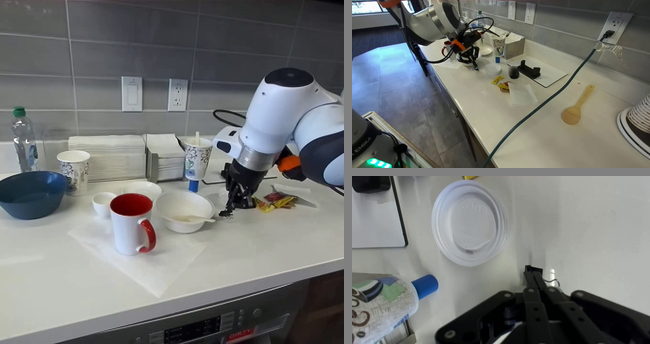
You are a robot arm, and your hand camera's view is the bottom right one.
Prompt: ok so point (473, 320) and point (563, 237), which one is further away from the camera in this shot
(a) point (563, 237) (b) point (473, 320)
Response: a

Prompt: Can you tell how much farther the camera is from point (409, 203) than from the white lid at pixel (470, 224)?
(a) 1.5in (b) 0.8in
Response: a

Prompt: What distance separates point (551, 192) from the camera?
(a) 4.1in (b) 12.4in (c) 7.1in
Response: c

